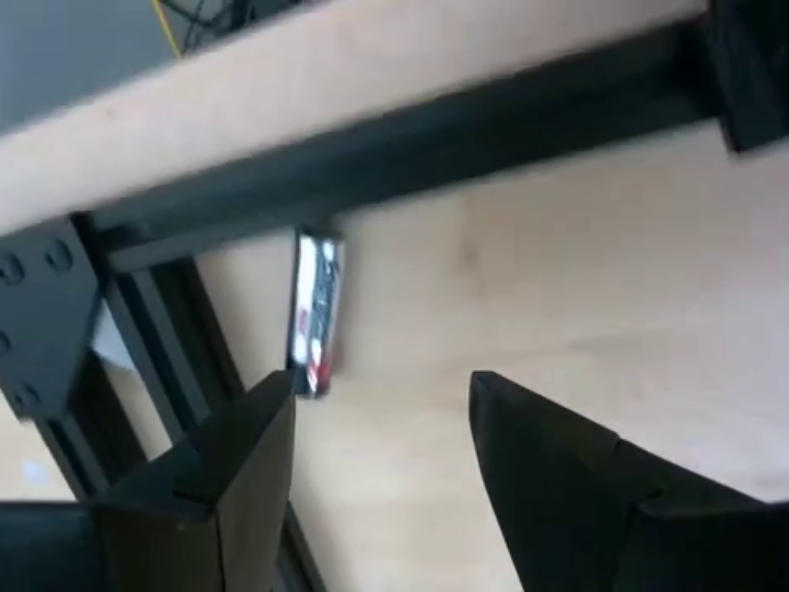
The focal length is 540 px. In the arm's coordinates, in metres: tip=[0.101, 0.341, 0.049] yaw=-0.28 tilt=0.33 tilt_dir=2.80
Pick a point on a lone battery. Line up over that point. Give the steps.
Lone battery: pixel (316, 313)
Going straight down, the gripper lands at: (422, 325)
Offset right in the picture ≈ -0.027 m
Offset up in the picture ≈ 0.004 m
Picture right, in the arm's axes = (cos(yaw), sin(yaw)) = (cos(-0.28), sin(-0.28)) = (0.961, -0.276)
Picture up, in the arm's axes = (-sin(yaw), cos(yaw)) = (0.276, 0.961)
Move = offset right × picture right + offset up × picture up = -0.027 × (0.961, -0.276) + 0.004 × (0.276, 0.961) = (-0.025, 0.011) m
New position = tip + move = (0.101, 0.341) + (-0.025, 0.011) = (0.076, 0.352) m
Length of the move = √((-0.025)² + 0.011²) = 0.027 m
Lined up before moving (within 0.02 m)? 0.027 ≥ 0.02, so no
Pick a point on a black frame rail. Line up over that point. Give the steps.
Black frame rail: pixel (429, 140)
Going straight down, the gripper lands at: (422, 325)
Offset right in the picture ≈ 0.003 m
Offset up in the picture ≈ 0.050 m
Picture right, in the arm's axes = (cos(yaw), sin(yaw)) = (cos(-0.28), sin(-0.28)) = (0.961, -0.276)
Picture up, in the arm's axes = (-sin(yaw), cos(yaw)) = (0.276, 0.961)
Move = offset right × picture right + offset up × picture up = 0.003 × (0.961, -0.276) + 0.050 × (0.276, 0.961) = (0.017, 0.047) m
New position = tip + move = (0.101, 0.341) + (0.017, 0.047) = (0.118, 0.388) m
Length of the move = √(0.017² + 0.047²) = 0.050 m
Lined up before moving (within 0.02 m)? 0.050 ≥ 0.02, so no
